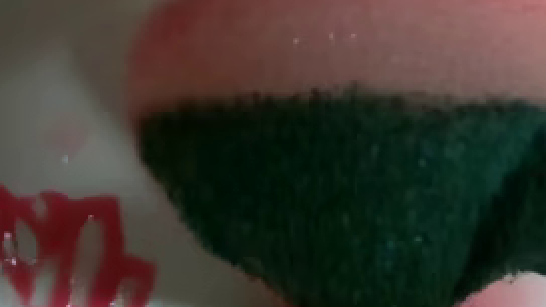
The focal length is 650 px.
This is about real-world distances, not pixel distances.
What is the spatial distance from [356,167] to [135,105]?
0.092 ft

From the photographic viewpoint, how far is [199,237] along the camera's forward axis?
8.5 cm

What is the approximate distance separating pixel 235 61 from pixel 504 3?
3.4cm

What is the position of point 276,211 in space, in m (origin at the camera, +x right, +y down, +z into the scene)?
(0.001, 0.007, 0.078)

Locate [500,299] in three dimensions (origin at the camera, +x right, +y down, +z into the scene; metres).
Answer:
(0.037, 0.024, 0.105)

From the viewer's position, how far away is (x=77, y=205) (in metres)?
0.090

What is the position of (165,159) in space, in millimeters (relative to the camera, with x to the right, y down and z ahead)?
(-13, 1, 83)

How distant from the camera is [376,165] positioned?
3.04 inches

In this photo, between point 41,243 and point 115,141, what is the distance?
0.062 ft

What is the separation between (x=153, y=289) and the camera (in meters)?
0.097

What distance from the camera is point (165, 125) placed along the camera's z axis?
82mm

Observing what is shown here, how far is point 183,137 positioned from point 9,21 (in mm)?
23

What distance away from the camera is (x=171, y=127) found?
0.082 meters

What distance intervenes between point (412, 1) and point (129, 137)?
0.127 ft

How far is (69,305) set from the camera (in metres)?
0.099

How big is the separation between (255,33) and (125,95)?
1.8cm

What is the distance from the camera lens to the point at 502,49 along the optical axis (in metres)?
0.079

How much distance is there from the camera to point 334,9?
0.075m

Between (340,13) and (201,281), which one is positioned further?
(201,281)
